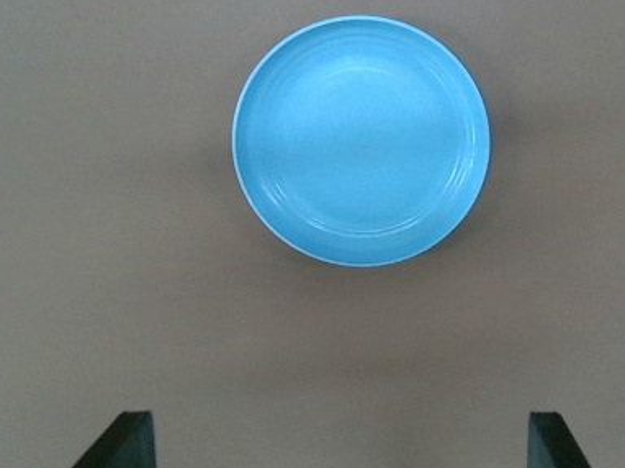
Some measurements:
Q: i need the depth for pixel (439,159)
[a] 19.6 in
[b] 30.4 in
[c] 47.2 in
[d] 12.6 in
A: [a] 19.6 in
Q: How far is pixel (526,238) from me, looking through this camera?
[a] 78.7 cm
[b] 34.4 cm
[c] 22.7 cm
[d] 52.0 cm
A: [d] 52.0 cm
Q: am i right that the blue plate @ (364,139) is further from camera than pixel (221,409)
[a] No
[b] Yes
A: [a] No
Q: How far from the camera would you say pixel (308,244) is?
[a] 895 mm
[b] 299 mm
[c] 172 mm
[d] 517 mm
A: [d] 517 mm
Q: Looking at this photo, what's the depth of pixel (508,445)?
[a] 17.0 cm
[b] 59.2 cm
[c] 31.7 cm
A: [b] 59.2 cm
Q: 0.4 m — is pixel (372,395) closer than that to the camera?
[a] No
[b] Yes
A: [a] No
